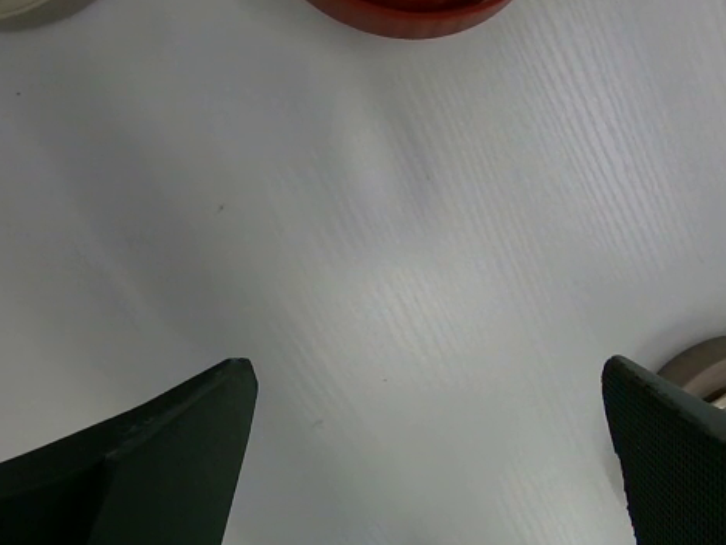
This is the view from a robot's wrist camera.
- From this vantage point, how far off is the spot at pixel [65, 228]?
- approximately 24.9 centimeters
- What's the range from the camera to the spot at pixel [533, 189]?
- approximately 26.2 centimeters
- Depth reading at the spot at pixel [119, 48]?
- approximately 23.5 centimeters
- Let me know the depth of the spot at pixel [633, 217].
- approximately 27.0 centimeters
- Checking: how far is the spot at pixel [630, 75] from my camera right now?
- approximately 25.3 centimeters
